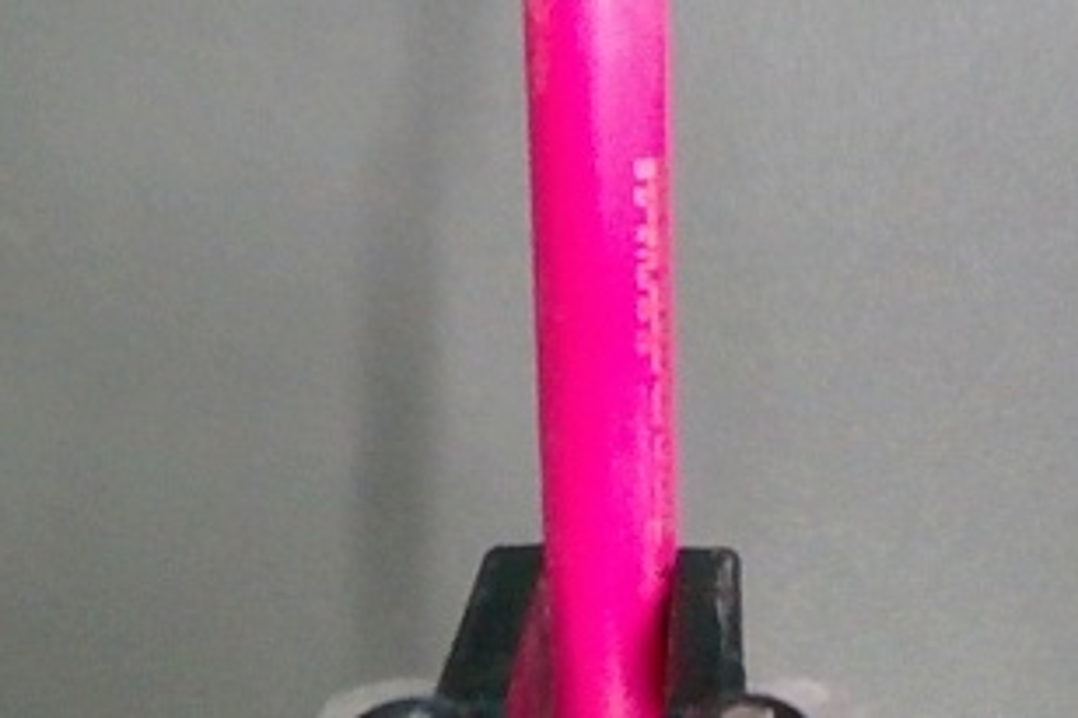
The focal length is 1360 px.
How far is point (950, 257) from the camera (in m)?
0.32
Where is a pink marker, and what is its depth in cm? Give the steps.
Position in the image: (600, 152)
Opposite edges: (542, 377), (671, 375)
Size in pixels = √((671 − 542)² + (377 − 375)²) = 129 px
Physical size ≈ 1.4 cm
Depth = focal length × physical size ÷ size in pixels = 1360 × 1.4 ÷ 129 = 14.8 cm
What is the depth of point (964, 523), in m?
0.33
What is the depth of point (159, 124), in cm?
30.7
